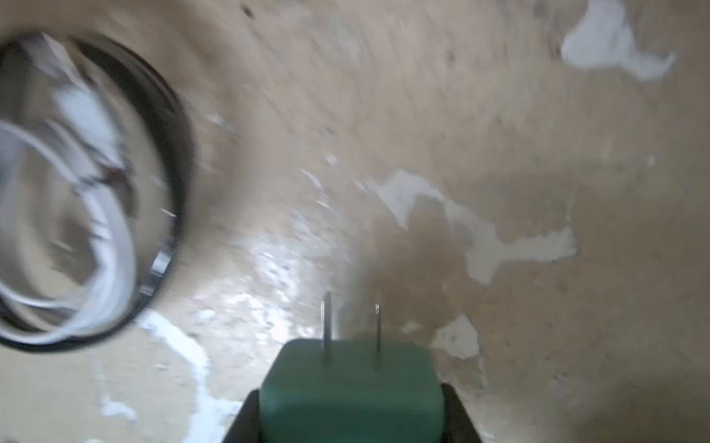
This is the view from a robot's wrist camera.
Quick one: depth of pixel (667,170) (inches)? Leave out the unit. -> 4.3
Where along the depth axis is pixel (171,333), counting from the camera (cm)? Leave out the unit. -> 13.6
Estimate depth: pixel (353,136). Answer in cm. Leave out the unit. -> 12.0
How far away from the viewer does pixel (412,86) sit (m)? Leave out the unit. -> 0.116
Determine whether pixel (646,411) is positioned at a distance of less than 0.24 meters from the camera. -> yep
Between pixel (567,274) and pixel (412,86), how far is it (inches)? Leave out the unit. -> 2.9
